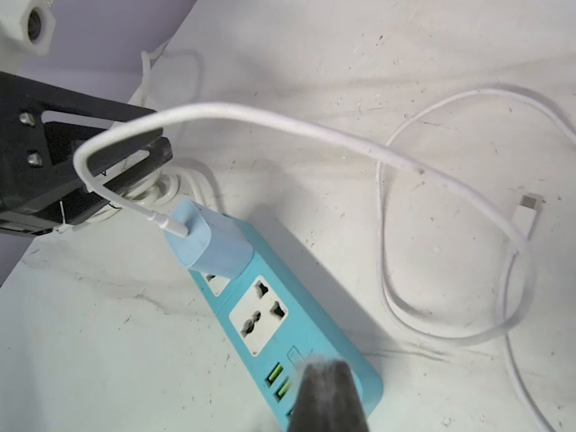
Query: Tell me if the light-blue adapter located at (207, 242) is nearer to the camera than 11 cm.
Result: Nope
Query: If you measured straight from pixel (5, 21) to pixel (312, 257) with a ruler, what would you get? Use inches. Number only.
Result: 9.0
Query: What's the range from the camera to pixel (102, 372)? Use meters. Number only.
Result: 0.337
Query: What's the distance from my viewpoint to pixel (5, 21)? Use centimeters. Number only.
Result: 21.1
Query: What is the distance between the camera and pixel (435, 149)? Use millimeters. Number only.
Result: 224
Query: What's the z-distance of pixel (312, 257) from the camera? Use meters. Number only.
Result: 0.253
